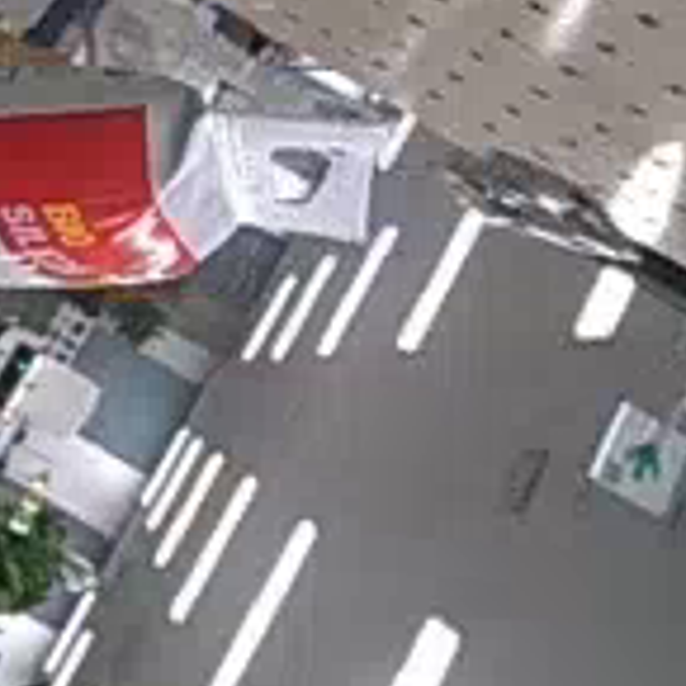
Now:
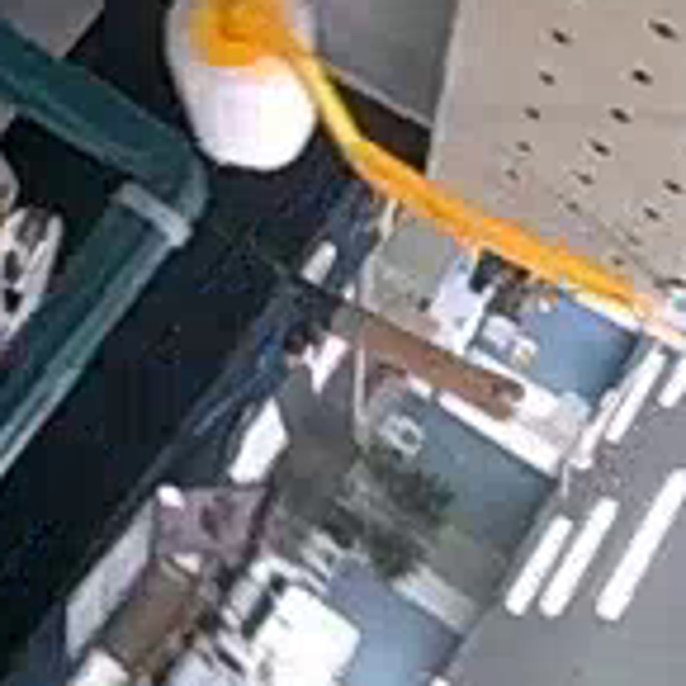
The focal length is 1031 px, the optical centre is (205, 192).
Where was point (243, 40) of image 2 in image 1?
out of view
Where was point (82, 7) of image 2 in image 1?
out of view
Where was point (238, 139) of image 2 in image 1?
out of view
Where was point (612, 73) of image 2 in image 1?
out of view
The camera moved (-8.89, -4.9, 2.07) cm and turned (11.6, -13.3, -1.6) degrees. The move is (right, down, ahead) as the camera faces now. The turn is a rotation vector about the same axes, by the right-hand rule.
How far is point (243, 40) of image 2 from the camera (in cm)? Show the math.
In image 1: out of view, so can't triangulate
Depth by eye ~ 28.6 cm
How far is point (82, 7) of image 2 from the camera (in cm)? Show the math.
In image 1: out of view, so can't triangulate
Depth by eye ~ 69.3 cm
